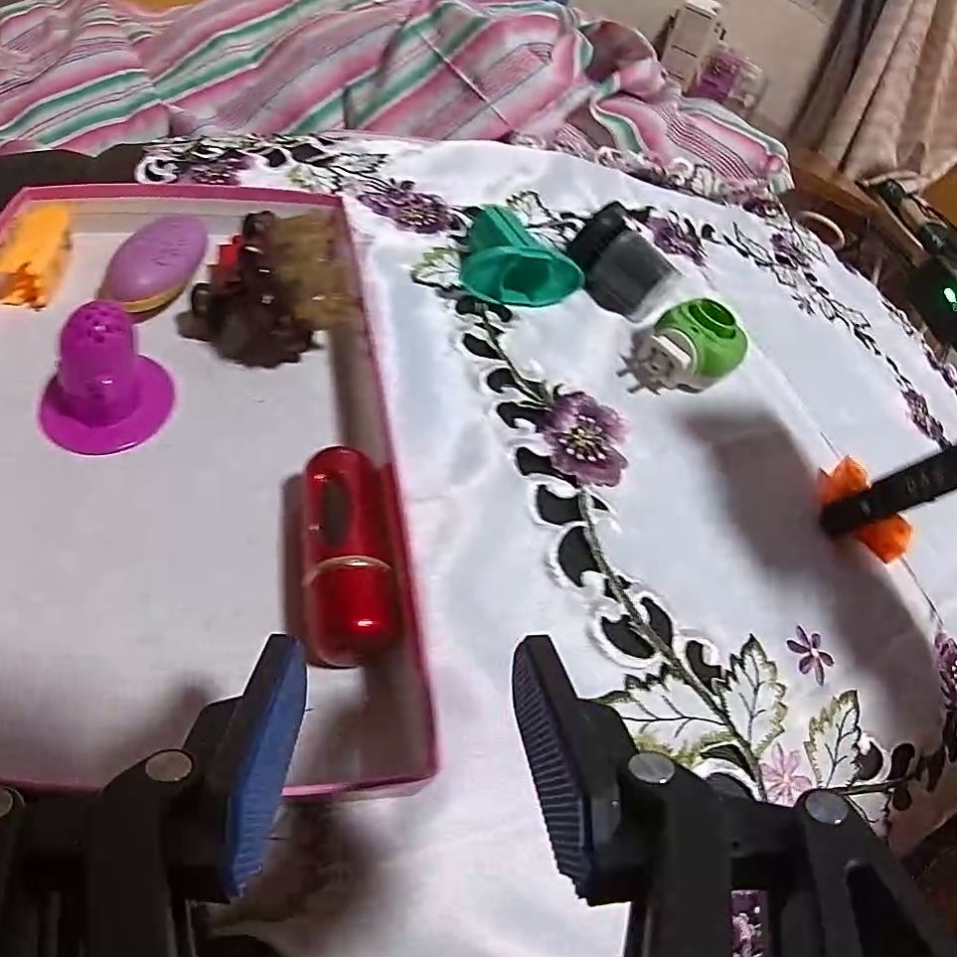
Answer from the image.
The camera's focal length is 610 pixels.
I'm about to grab the red capsule located at (348, 556). How wide is it?
The red capsule located at (348, 556) has a width of 26 mm.
Between the pink-rimmed tray located at (104, 759) and the red capsule located at (348, 556), what's the distance?
The red capsule located at (348, 556) lies at a distance from the pink-rimmed tray located at (104, 759) of about 94 mm.
